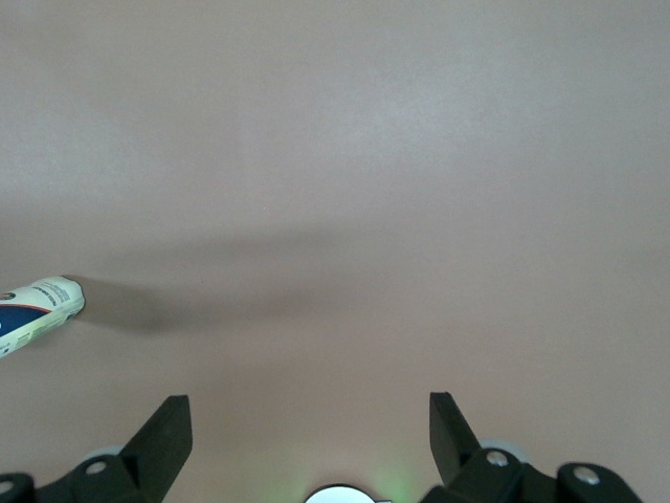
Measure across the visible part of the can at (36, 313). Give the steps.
True size ~ 6.8 cm
Edge pixels: (23, 287), (45, 331)
Apparent size = sqrt((45 - 23)**2 + (331 - 287)**2) = 49 px
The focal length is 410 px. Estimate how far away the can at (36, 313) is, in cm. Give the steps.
Depth = focal length * true size / apparent size = 410 * 6.8 / 49 = 56.9 cm
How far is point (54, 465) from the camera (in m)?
0.712
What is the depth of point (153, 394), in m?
0.680
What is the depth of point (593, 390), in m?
0.664
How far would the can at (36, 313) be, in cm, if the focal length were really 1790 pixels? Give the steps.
Depth = focal length * true size / apparent size = 1790 * 6.8 / 49 = 248.4 cm
